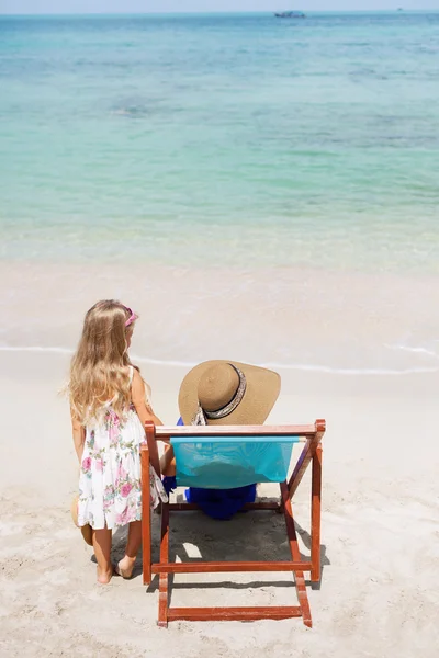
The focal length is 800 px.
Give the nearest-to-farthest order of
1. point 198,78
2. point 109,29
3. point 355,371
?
point 355,371
point 198,78
point 109,29

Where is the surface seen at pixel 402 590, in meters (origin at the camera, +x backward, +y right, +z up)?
(-3.21, 0.74, -1.06)

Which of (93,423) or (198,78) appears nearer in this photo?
(93,423)

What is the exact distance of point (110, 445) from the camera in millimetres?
3154

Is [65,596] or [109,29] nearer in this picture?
[65,596]

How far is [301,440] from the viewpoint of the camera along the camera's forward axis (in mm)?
2906

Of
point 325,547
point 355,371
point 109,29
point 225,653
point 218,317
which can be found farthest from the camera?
point 109,29

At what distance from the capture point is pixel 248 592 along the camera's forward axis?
3240 mm

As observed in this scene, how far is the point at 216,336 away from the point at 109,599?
11.4 feet

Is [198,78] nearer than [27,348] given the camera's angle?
No

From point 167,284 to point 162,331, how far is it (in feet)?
4.38

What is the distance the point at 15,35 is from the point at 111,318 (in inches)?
2013

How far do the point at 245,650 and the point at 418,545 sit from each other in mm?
1042

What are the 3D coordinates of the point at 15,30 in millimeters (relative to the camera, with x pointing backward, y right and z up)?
(-58312, -14932, 21936)

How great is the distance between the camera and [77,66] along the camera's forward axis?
92.6ft

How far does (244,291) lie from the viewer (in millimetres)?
7535

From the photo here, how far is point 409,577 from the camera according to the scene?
130 inches

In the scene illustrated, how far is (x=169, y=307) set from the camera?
7109 millimetres

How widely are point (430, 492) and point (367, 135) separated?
12540mm

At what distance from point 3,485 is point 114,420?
1239 mm

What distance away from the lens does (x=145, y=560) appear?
309 cm

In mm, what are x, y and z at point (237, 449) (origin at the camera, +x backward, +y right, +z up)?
(-2953, 67, -446)

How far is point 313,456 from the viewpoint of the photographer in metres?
3.02
